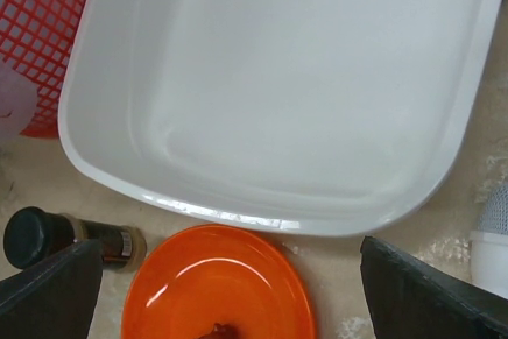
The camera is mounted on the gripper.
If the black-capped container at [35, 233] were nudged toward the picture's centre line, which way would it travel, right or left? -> right
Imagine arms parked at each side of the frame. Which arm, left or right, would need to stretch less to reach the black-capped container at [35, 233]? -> left
